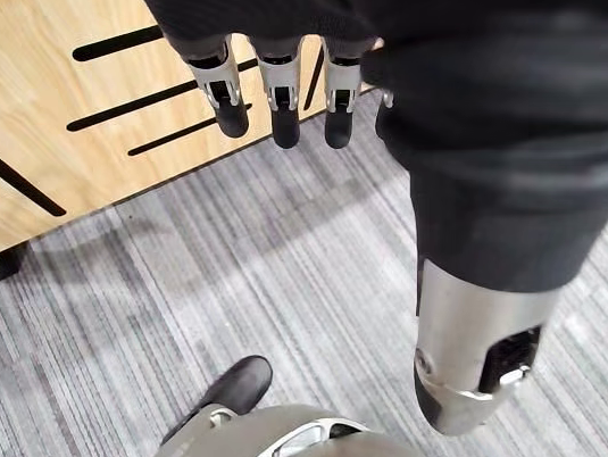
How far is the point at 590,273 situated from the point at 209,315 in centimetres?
79.2

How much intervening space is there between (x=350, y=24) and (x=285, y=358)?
60.9cm

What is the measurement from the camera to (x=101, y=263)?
2.138 feet

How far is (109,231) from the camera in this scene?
2.202 feet

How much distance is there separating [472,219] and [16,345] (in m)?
0.781

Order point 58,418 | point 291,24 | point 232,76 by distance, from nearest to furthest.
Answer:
point 291,24 → point 232,76 → point 58,418

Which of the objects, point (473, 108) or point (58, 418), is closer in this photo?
point (473, 108)

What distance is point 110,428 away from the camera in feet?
1.892

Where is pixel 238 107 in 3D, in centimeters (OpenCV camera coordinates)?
(-3.0, -5.6, 15.9)

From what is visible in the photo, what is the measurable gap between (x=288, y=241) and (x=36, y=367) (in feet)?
1.553

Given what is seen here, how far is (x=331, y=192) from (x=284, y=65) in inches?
23.30

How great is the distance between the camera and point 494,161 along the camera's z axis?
47mm

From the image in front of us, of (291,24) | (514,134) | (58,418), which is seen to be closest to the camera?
(514,134)

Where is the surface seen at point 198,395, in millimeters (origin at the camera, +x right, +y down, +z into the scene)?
(-178, 281, 593)

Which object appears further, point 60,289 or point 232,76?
point 60,289

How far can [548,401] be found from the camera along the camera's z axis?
25.09 inches

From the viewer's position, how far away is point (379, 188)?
738 mm

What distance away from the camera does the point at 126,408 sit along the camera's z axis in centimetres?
58.4

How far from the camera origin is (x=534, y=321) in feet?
0.180

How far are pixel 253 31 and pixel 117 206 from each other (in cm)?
69.3

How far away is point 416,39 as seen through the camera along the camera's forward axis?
0.050 meters

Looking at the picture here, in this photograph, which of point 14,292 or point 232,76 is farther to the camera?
point 14,292

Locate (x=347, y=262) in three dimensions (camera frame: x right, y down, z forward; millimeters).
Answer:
(88, 67, 684)
